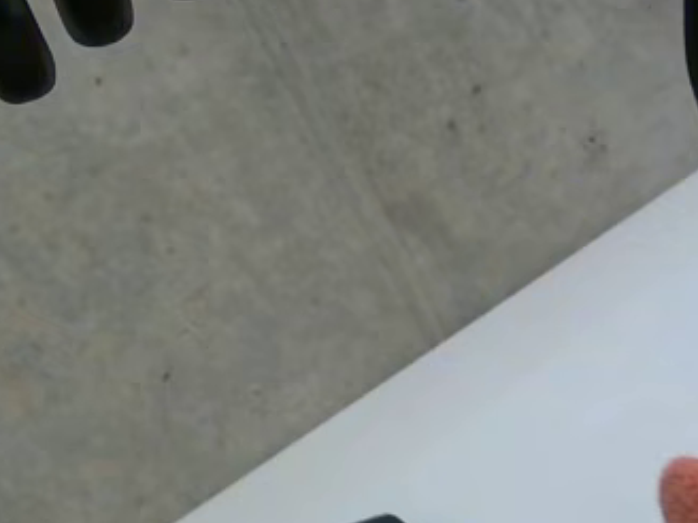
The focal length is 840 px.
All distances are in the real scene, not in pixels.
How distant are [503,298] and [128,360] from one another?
1.039 feet

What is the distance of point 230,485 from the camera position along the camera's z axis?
0.653 meters

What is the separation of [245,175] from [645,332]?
0.326m

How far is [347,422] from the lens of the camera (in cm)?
64.2

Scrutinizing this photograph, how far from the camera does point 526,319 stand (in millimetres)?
635

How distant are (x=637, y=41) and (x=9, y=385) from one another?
0.608 meters

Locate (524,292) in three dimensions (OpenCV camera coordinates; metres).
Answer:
(0.149, 0.027, 0.712)

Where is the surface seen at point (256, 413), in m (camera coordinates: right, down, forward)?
(-0.073, 0.121, 0.660)

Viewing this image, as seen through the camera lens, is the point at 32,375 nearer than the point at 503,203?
Yes

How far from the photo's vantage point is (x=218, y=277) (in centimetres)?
65.2

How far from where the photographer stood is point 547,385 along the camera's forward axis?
19.51 inches

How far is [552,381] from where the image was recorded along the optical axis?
49.5 cm

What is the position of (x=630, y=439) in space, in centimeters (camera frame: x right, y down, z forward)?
(13.1, 8.3, 38.7)

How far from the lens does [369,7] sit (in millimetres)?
690

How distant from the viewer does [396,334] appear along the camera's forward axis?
69.5cm

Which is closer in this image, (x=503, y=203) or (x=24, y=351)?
(x=24, y=351)

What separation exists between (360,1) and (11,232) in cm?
32.9

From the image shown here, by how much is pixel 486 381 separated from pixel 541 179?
0.247 meters

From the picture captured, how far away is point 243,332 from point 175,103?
185 mm

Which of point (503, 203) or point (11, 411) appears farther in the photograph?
point (503, 203)

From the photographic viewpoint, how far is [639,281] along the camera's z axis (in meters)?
0.575
